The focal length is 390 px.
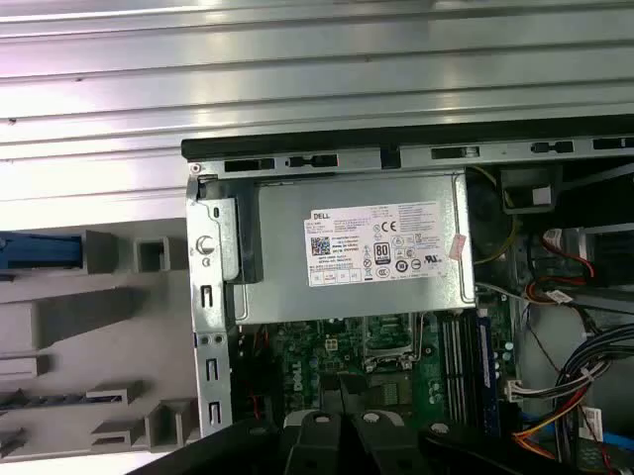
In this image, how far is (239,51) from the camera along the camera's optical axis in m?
0.387

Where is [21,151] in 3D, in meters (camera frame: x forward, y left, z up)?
(0.378, 0.286, 0.088)

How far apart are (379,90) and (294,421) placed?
348 millimetres

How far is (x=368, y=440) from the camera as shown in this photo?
101 mm

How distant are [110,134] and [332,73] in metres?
0.225

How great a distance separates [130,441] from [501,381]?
1.088 feet

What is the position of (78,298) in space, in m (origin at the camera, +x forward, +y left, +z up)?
(0.281, 0.170, -0.041)

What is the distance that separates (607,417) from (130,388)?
0.451 metres

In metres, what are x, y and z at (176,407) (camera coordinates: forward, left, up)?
(0.354, 0.125, -0.150)

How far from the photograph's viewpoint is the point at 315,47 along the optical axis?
389 mm

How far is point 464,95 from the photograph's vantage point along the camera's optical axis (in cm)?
39.0

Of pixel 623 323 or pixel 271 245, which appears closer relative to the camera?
pixel 271 245

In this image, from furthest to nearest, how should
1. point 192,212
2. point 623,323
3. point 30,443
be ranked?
point 30,443 > point 623,323 > point 192,212

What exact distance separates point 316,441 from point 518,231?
0.937 feet

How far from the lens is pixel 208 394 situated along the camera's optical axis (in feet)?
0.658

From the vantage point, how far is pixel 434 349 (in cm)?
35.9

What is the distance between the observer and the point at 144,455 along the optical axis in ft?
1.206

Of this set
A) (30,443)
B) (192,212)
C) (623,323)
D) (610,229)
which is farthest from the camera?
(30,443)

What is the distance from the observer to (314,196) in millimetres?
221

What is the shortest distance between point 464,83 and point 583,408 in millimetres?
314

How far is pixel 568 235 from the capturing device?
30.0cm

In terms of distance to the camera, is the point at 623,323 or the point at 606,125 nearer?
the point at 606,125
